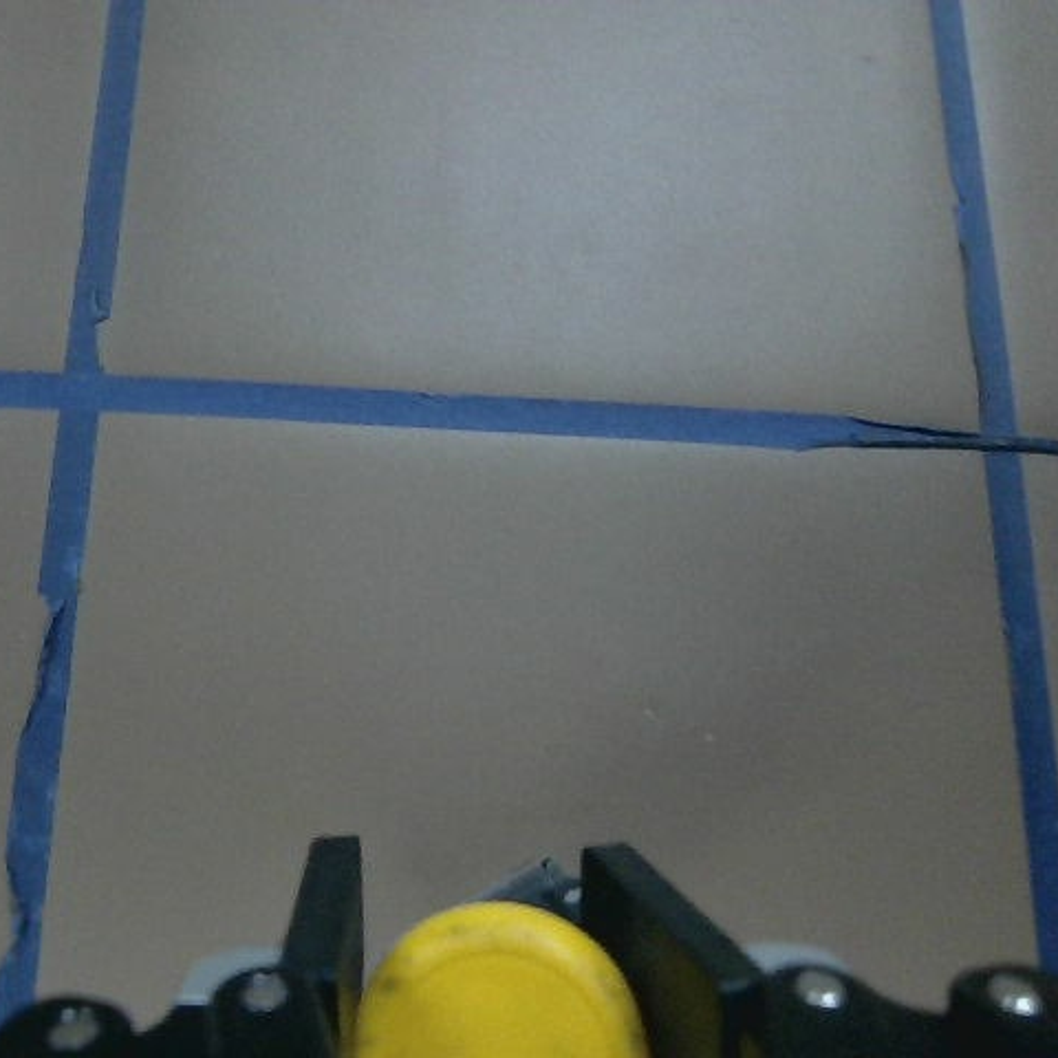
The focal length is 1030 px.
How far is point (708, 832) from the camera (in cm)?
24.0
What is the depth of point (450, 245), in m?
0.273
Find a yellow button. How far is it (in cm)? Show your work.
Position in the image: (486, 979)
Endpoints: (371, 979), (622, 979)
Size in pixels = 622 − 371 = 251 px
Real size ≈ 3.2 cm
Depth = focal length × real size ÷ size in pixels = 1030 × 3.2 ÷ 251 = 13.1 cm
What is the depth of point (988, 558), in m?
0.260
